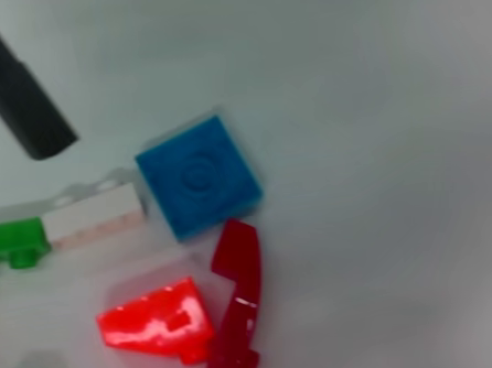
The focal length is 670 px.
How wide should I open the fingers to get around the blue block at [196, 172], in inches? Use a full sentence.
The physical width of the blue block at [196, 172] comes out to 1.2 inches.
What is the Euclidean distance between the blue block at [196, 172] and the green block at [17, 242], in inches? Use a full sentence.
distance from the blue block at [196, 172] to the green block at [17, 242] is roughly 2.4 inches
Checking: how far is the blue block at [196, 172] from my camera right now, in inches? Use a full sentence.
The distance from the camera to the blue block at [196, 172] is 8.6 inches.
